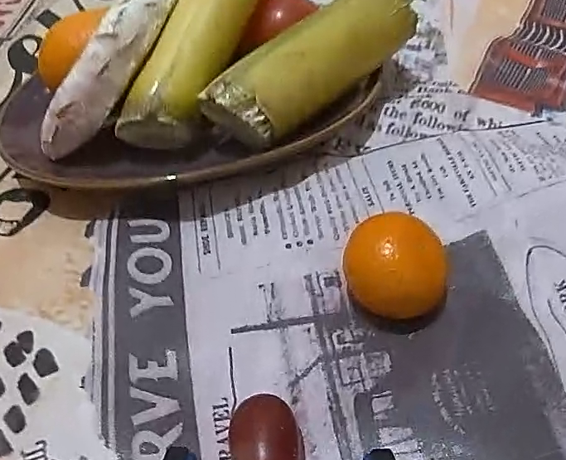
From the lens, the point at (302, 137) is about 20cm away.
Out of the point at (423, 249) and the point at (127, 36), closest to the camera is the point at (423, 249).
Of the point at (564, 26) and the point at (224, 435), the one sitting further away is the point at (564, 26).
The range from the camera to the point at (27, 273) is 18cm.
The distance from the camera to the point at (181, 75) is 20cm.
